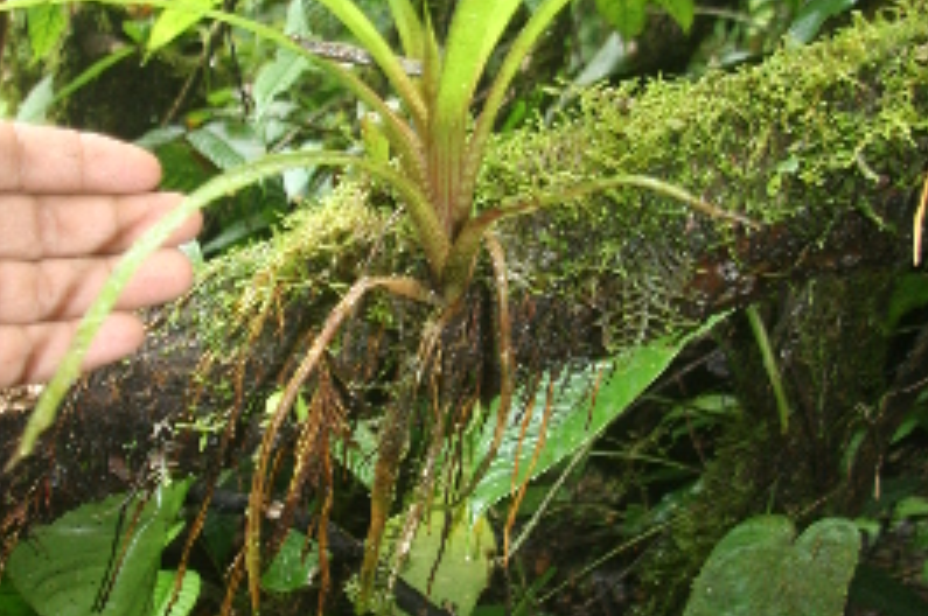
distance from camera to the brown hanging root @ 292,397: 454 millimetres
